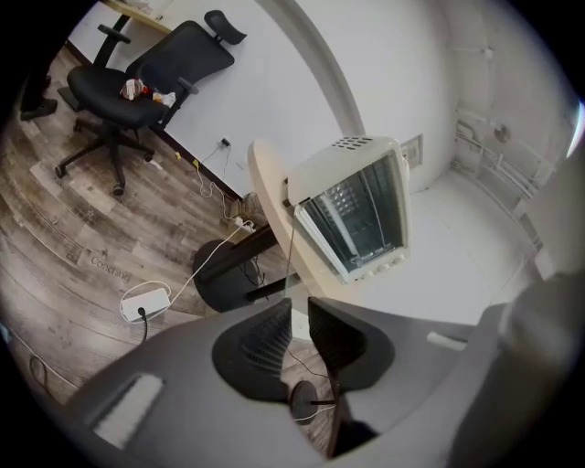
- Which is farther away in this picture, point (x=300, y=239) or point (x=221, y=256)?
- Point (x=221, y=256)
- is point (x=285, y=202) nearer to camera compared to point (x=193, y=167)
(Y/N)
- Y
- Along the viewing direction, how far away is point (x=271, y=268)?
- 1.370 m
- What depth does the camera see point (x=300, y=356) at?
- 1.039 m
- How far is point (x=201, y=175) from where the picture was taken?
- 1.057 m
